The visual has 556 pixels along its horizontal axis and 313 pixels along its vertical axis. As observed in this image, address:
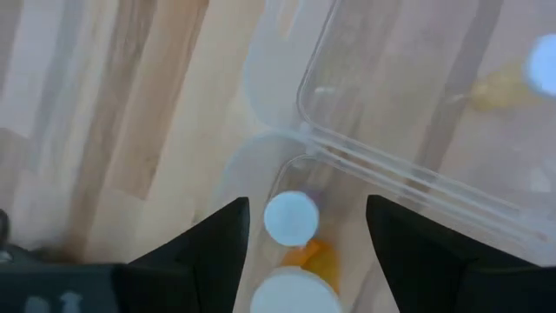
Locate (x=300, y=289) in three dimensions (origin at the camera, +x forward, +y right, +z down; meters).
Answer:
(0.134, 0.009, 0.062)

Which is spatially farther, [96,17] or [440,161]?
[96,17]

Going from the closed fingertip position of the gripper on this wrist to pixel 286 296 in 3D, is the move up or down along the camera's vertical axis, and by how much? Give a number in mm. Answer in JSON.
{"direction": "down", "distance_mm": 47}

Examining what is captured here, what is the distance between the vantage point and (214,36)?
0.214 metres

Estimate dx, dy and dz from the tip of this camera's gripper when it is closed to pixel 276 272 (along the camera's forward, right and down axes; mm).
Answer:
(31, -12, 37)

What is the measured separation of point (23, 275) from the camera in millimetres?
36

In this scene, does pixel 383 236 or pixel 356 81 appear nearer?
pixel 383 236

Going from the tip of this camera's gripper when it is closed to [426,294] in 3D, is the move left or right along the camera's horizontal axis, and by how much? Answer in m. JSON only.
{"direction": "right", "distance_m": 0.026}

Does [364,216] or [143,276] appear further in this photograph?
[364,216]

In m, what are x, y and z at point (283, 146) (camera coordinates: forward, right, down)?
(0.206, 0.002, -0.010)

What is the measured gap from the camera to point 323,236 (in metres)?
0.202

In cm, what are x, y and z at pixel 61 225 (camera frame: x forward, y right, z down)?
(25.4, -20.0, 6.0)

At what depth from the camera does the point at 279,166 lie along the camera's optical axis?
0.207 meters

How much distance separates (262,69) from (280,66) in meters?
0.013

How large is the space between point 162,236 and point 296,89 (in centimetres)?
16.0

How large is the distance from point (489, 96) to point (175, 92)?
0.215 m

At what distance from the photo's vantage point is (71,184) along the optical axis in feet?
0.820

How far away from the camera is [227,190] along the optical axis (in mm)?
217

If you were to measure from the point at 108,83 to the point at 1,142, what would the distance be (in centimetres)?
13.1

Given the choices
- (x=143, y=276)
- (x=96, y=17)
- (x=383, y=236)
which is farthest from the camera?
(x=96, y=17)

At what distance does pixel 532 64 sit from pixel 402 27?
0.089m

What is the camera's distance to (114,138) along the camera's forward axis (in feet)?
0.781

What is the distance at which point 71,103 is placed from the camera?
24.6cm

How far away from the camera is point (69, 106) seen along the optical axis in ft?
0.809

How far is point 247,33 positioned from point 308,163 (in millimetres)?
107

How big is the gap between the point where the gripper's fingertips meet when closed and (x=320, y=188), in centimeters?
9.4

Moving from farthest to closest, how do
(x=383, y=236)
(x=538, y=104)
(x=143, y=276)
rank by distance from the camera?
(x=538, y=104)
(x=383, y=236)
(x=143, y=276)
